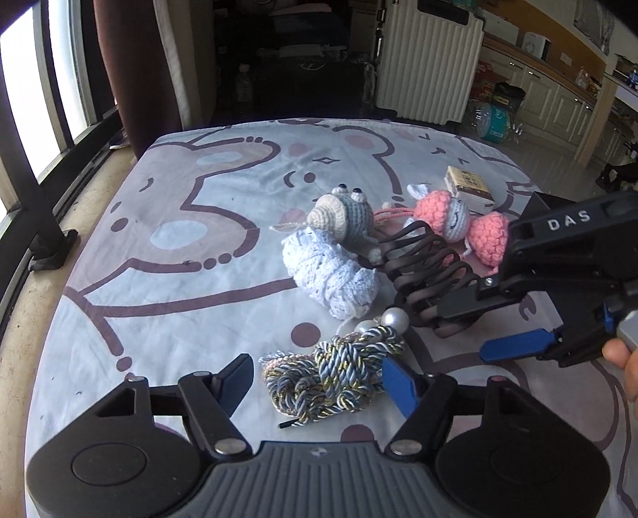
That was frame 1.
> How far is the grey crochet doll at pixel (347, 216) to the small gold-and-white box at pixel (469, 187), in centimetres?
20.0 centimetres.
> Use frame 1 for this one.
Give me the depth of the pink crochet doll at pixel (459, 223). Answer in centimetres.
25.1 centimetres.
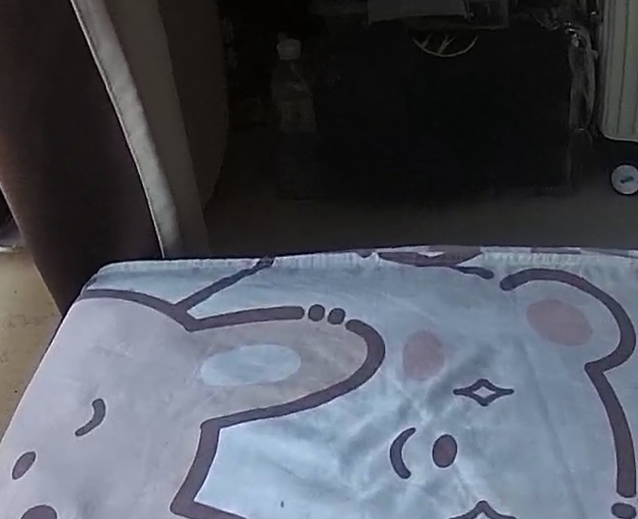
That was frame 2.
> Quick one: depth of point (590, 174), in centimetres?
106.2 centimetres.
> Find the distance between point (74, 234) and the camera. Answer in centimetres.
57.4 centimetres.
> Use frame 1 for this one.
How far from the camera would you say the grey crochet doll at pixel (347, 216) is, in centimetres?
23.1 centimetres.
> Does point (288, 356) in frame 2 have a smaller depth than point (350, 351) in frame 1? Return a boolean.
False
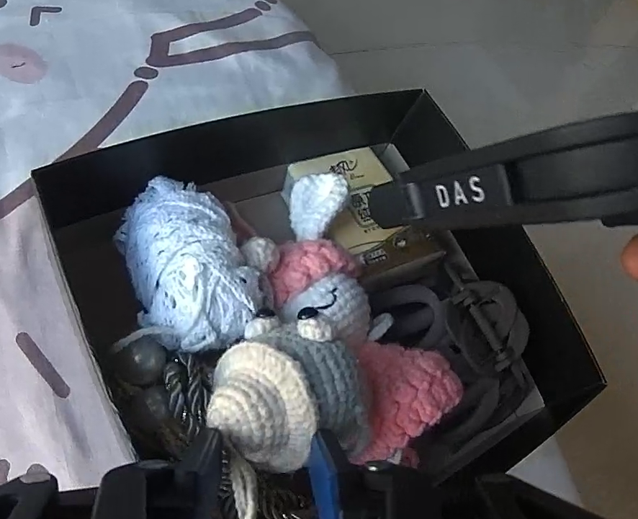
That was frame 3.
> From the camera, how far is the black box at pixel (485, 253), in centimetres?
26.6 centimetres.
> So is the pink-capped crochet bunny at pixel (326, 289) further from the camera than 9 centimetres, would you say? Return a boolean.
True
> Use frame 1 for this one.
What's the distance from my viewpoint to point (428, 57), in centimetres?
70.0 centimetres.
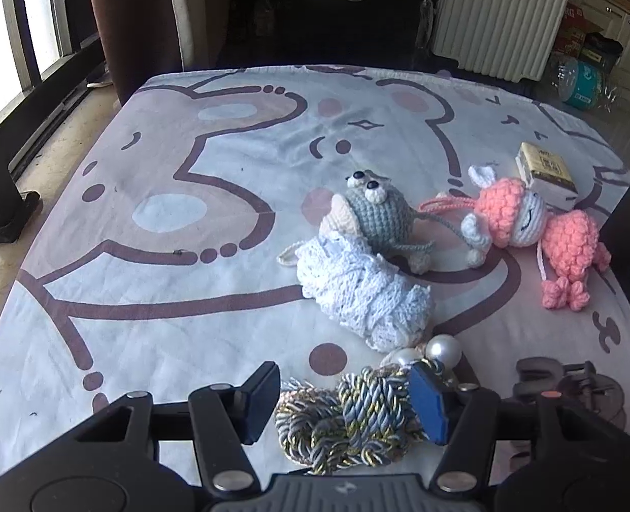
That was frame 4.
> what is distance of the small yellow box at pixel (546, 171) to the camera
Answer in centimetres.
31.1 centimetres.
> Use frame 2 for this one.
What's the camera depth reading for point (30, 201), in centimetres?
53.5 centimetres.
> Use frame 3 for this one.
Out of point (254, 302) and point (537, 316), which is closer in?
Point (254, 302).
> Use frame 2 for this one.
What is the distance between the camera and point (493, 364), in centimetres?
46.2 centimetres.
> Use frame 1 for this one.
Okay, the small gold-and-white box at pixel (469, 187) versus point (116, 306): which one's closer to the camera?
Point (116, 306).
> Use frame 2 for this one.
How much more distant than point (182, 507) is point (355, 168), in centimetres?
58.1 centimetres.
